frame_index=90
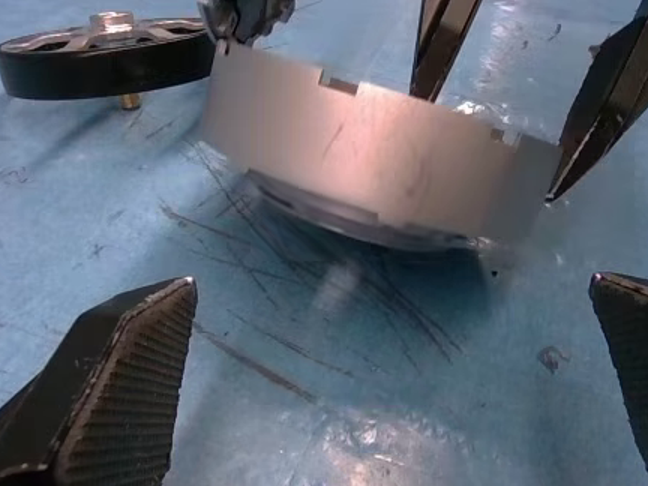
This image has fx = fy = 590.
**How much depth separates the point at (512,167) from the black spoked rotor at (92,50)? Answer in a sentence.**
The additional distance from the camera to the black spoked rotor at (92,50), beyond the point at (512,167), is 2.4 inches.

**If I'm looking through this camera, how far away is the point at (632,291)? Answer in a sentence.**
The point at (632,291) sits 3.5 inches from the camera.

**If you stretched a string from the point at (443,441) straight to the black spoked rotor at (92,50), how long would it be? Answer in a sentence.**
The Euclidean distance from the point at (443,441) to the black spoked rotor at (92,50) measures 6.3 inches.

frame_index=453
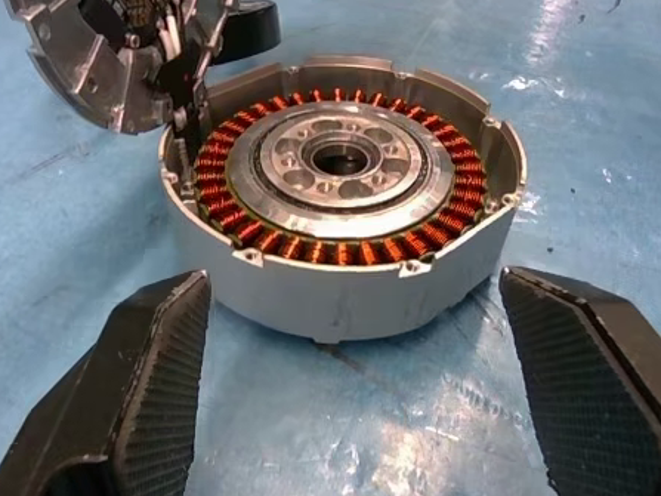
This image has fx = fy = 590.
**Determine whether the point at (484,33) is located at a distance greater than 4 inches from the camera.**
yep

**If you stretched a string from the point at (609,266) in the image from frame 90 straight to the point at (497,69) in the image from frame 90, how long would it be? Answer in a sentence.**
The distance of the point at (609,266) in the image from frame 90 from the point at (497,69) in the image from frame 90 is about 5.4 inches.

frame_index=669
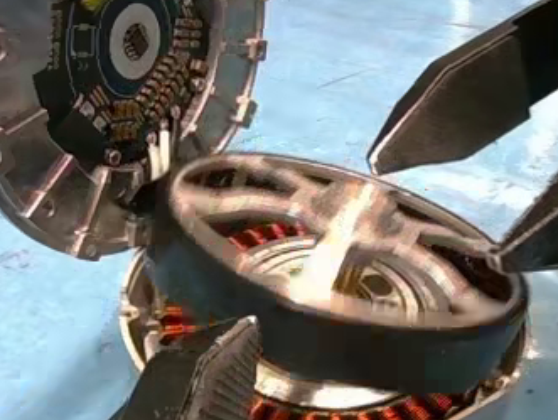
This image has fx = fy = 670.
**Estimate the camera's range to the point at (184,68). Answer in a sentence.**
The point at (184,68) sits 6.6 inches from the camera.

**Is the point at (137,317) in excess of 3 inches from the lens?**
yep

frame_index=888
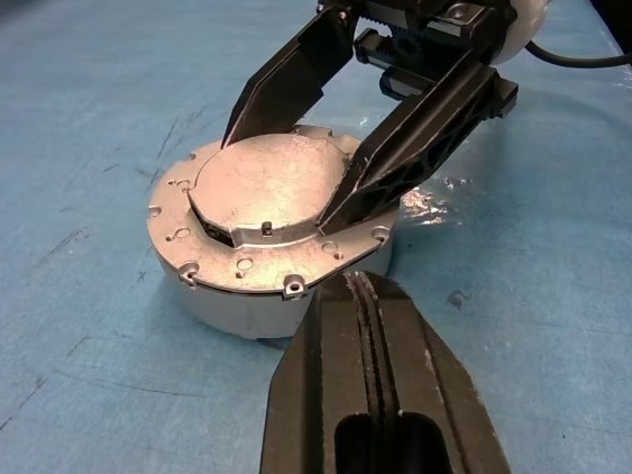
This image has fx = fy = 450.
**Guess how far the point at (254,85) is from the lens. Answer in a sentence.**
Seen from the camera, the point at (254,85) lies at a depth of 6.8 inches.

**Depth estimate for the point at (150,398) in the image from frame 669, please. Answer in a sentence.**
The point at (150,398) in the image from frame 669 appears at a camera distance of 3.0 inches.

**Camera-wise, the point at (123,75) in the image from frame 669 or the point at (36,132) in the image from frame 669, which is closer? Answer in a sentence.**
Comparing how far the point at (123,75) in the image from frame 669 and the point at (36,132) in the image from frame 669 are from the camera, the nearer is the point at (36,132) in the image from frame 669.

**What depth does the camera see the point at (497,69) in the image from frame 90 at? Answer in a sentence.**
The point at (497,69) in the image from frame 90 lies at roughly 11.1 inches from the camera.

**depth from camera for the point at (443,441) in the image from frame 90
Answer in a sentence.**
The distance from the camera to the point at (443,441) in the image from frame 90 is 5.4 inches.

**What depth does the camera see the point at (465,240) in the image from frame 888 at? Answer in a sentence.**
The range from the camera to the point at (465,240) in the image from frame 888 is 7.5 inches.

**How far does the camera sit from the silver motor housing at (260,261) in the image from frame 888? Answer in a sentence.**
The distance from the camera to the silver motor housing at (260,261) in the image from frame 888 is 5.7 inches.

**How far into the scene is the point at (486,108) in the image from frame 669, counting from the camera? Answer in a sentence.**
The camera is separated from the point at (486,108) in the image from frame 669 by 6.6 inches.

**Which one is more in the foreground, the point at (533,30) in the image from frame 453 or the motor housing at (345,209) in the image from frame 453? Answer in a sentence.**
Weighing the point at (533,30) in the image from frame 453 against the motor housing at (345,209) in the image from frame 453 for camera distance, the nearer is the motor housing at (345,209) in the image from frame 453.

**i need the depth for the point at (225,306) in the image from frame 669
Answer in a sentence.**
The distance from the camera to the point at (225,306) in the image from frame 669 is 5.1 inches.

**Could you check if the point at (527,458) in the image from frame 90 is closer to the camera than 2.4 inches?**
nope

